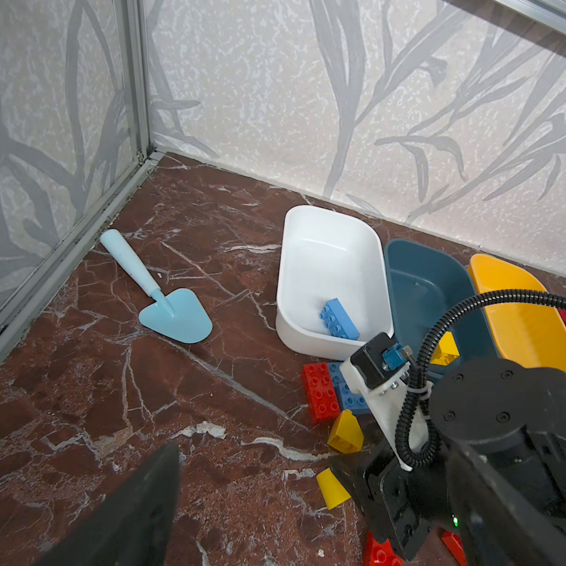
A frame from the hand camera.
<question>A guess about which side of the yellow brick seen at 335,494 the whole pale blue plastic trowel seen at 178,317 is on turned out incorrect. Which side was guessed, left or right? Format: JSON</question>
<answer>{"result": "right"}</answer>
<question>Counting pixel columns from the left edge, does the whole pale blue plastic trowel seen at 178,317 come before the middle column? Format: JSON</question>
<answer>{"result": "yes"}</answer>
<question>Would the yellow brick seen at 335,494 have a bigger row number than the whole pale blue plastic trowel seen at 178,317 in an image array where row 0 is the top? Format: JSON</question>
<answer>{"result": "yes"}</answer>
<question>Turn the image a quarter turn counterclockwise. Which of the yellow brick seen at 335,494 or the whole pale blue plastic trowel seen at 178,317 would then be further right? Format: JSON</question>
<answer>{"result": "the yellow brick"}</answer>
